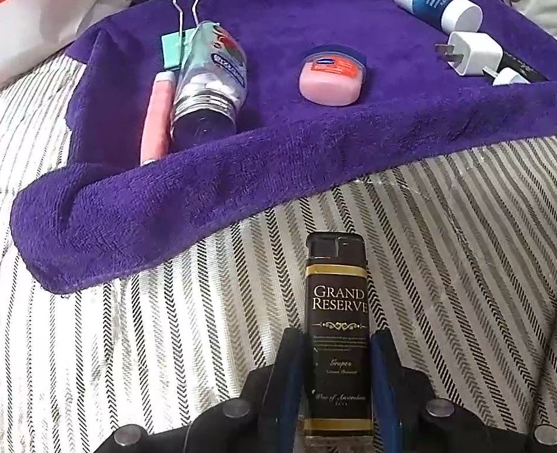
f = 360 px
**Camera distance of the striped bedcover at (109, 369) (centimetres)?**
12.5 cm

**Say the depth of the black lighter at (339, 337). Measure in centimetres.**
11.5 cm

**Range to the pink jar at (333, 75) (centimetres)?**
17.6 cm

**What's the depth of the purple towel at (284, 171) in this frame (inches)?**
5.7 in

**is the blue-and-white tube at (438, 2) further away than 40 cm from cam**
No

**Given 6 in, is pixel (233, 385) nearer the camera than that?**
Yes

